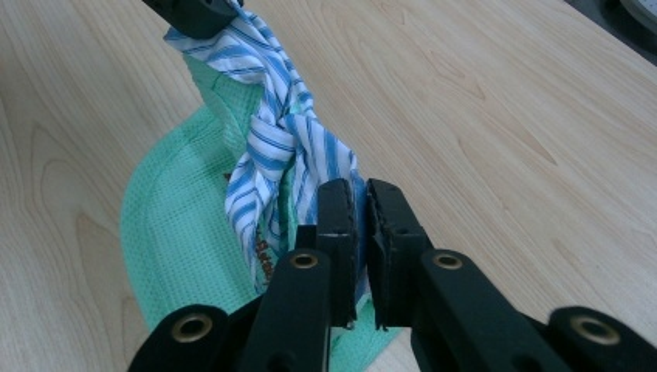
What's the depth to the spot at <126, 231>?
[a] 2.1 cm
[b] 4.3 cm
[c] 18.3 cm
[d] 8.9 cm
[c]
Guess how far the spot at <103, 324> is from the lens.
[a] 16.2 cm
[b] 10.0 cm
[a]
Pick the farther one: the spot at <405, 151> or the spot at <335, 245>.
[a] the spot at <405, 151>
[b] the spot at <335, 245>
[a]
How far off is the spot at <574, 316> from whoever took this picture?
[a] 11.1 cm
[b] 5.7 cm
[b]
